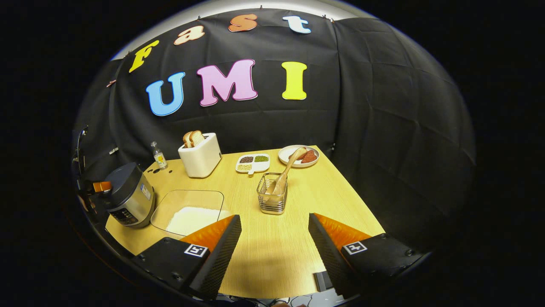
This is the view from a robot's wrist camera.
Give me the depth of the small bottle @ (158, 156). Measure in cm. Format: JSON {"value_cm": 57.9}
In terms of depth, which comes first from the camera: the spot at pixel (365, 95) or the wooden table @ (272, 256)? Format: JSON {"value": "wooden table @ (272, 256)"}
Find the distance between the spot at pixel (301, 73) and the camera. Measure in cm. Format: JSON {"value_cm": 72.3}
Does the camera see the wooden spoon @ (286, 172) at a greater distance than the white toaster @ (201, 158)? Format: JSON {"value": false}
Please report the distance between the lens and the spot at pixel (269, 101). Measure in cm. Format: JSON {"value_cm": 77.6}
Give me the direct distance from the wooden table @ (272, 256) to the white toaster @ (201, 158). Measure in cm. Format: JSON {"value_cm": 48.5}
